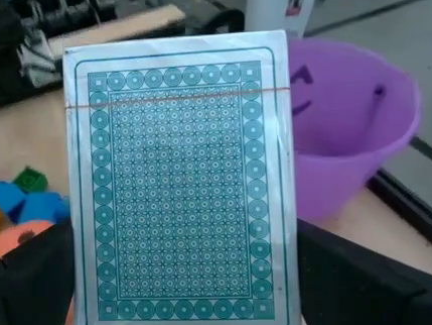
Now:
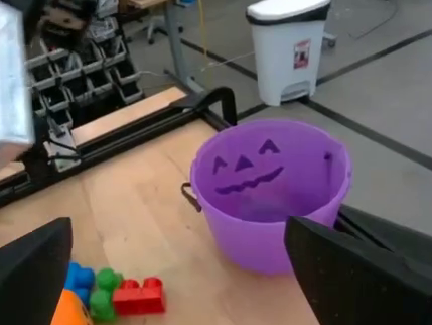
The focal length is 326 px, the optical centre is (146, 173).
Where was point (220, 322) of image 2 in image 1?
hidden
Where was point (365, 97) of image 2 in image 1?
hidden
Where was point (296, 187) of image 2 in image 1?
[322, 127]
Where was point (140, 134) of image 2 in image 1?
hidden
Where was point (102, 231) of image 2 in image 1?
hidden
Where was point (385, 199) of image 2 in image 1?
hidden
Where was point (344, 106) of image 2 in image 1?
hidden
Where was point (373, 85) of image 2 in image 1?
[356, 46]
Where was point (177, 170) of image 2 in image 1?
hidden
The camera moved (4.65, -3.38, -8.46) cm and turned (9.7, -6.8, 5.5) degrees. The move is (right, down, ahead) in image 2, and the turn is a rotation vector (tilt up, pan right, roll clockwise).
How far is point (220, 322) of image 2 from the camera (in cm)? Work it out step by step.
Same point in image 1: hidden, so can't triangulate
Depth: about 38.5 cm
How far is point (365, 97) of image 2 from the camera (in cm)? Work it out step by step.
Same point in image 1: hidden, so can't triangulate
Depth: about 203.4 cm
